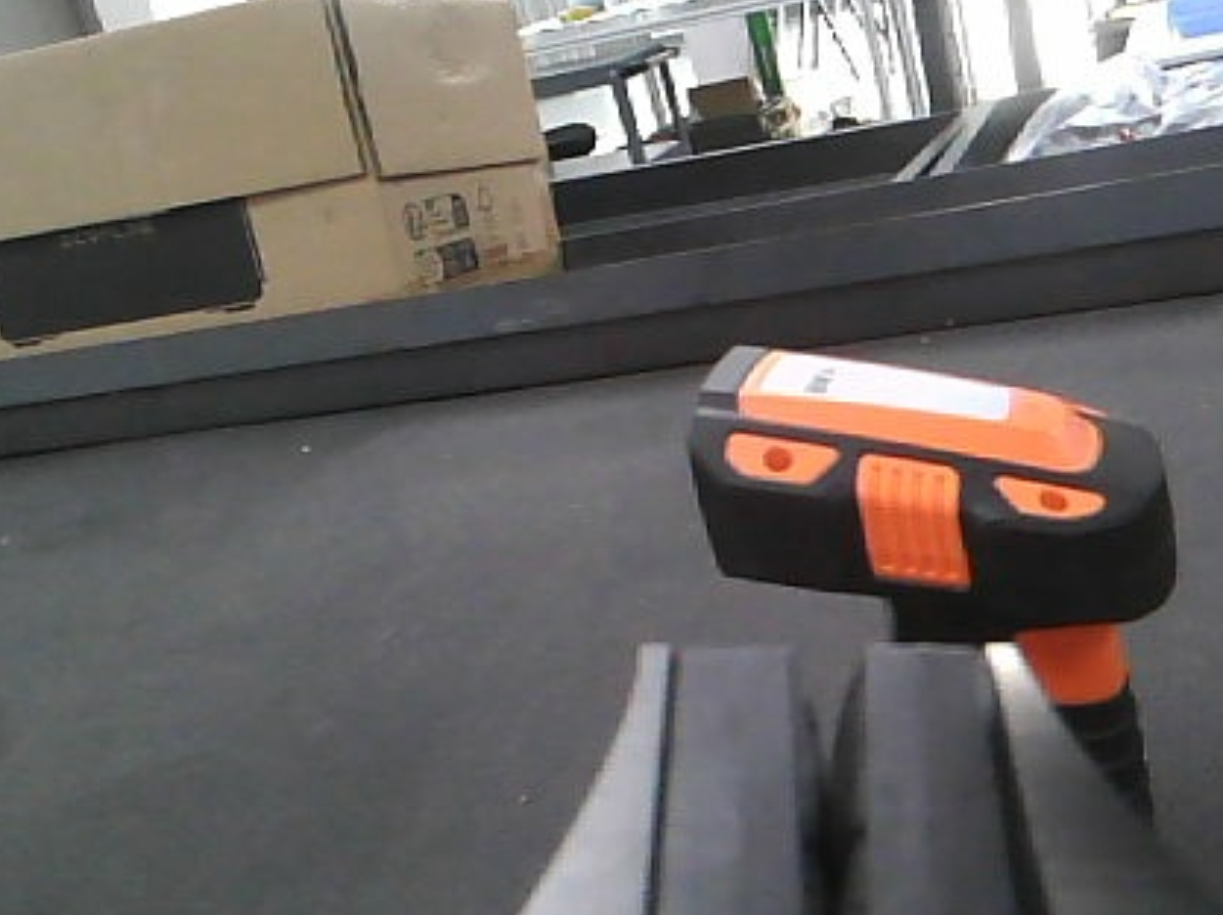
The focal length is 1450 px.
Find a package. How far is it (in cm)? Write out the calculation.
Location: (303, 151)
Opposite edges: (178, 22), (227, 320)
Size in the image = √((227 - 178)² + (320 - 22)²) = 302 px
Real size ≈ 21.7 cm
Distance from the camera = focal length · real size / size in the image = 1450 · 21.7 / 302 = 104.2 cm
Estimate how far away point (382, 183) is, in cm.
104.8
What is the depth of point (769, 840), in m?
0.092
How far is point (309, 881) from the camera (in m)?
0.514
